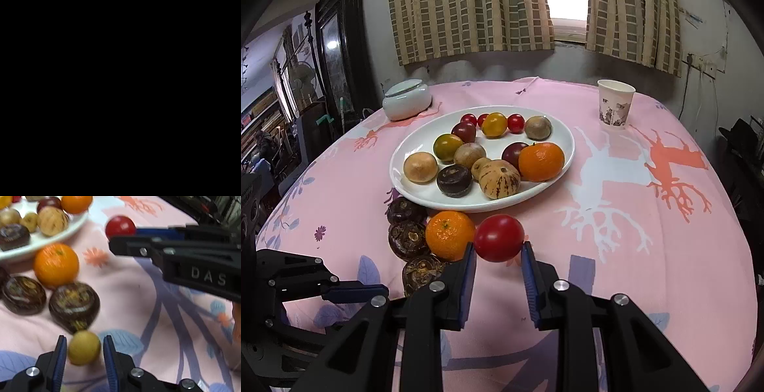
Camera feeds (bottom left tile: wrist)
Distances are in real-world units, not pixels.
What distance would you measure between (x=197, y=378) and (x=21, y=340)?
17.6 cm

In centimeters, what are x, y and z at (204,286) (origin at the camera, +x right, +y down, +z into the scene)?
(4.3, -0.4, 7.9)

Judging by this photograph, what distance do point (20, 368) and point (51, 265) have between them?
3.69 inches

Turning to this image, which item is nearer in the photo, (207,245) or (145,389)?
(145,389)

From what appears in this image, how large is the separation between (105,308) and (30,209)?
22.7 centimetres

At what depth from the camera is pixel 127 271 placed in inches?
8.41

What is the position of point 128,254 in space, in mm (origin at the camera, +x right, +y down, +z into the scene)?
(7, -32, 138)

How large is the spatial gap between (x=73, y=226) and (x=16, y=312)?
116 millimetres

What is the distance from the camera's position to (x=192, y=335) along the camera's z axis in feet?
0.603

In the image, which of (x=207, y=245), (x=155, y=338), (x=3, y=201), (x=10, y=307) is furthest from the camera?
(x=3, y=201)

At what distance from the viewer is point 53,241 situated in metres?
0.158

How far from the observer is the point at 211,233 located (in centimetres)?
13.3

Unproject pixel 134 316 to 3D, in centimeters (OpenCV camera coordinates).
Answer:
(1.5, 2.3, 17.6)

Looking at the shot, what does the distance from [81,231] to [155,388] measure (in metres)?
0.229

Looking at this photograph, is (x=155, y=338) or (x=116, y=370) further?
(x=155, y=338)

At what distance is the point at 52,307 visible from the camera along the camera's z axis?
0.130 meters

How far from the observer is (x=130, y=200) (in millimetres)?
353

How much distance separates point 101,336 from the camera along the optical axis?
0.496ft

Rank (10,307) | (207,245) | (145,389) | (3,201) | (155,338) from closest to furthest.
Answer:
(145,389) < (207,245) < (10,307) < (155,338) < (3,201)

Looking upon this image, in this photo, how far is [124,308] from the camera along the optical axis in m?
0.178

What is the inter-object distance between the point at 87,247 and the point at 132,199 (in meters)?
0.226

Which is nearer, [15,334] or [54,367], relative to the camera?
[54,367]

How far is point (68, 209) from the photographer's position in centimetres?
19.8
